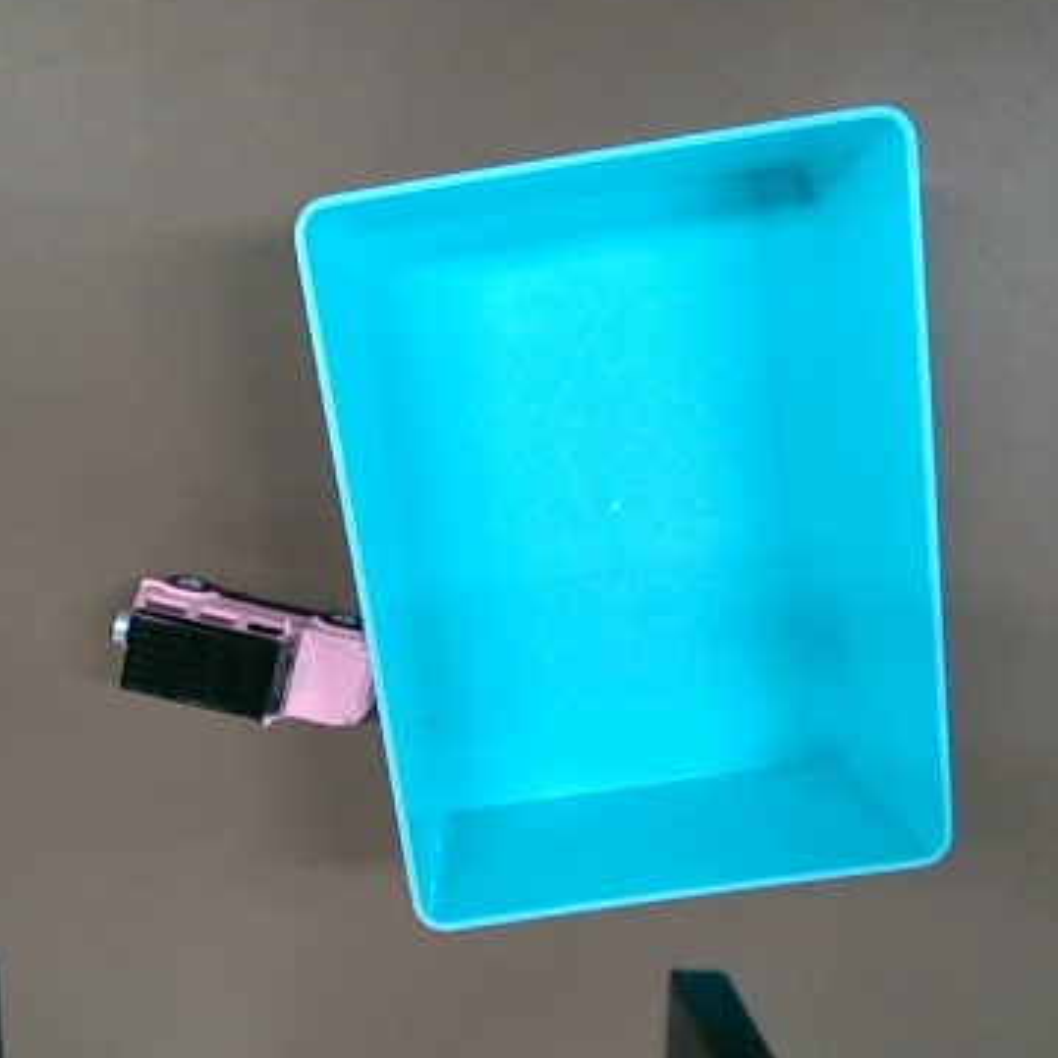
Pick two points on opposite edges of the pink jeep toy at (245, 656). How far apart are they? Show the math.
Real span ~ 5.8 cm
Edges: (232, 712), (259, 598)
Apparent span = sqrt((259 - 232)**2 + (712 - 598)**2) = 117 px
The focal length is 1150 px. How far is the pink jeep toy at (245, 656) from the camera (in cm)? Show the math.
Depth = focal length * real span / apparent span = 1150 * 5.8 / 117 = 57.0 cm
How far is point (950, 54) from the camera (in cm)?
52.0
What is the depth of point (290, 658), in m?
0.557
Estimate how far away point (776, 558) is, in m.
0.572
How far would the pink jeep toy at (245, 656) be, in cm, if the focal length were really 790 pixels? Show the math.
Depth = focal length * real span / apparent span = 790 * 5.8 / 117 = 39.2 cm
